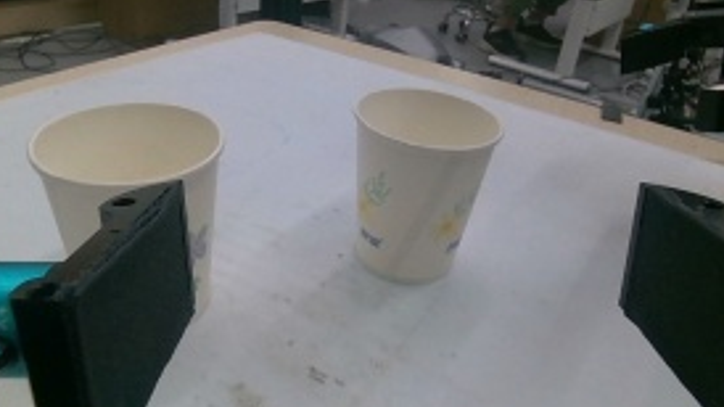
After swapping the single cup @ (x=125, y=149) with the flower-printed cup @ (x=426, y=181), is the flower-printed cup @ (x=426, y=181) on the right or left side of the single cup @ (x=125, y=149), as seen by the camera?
left
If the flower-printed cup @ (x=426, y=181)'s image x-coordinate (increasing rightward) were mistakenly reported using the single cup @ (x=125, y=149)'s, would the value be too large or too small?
too small
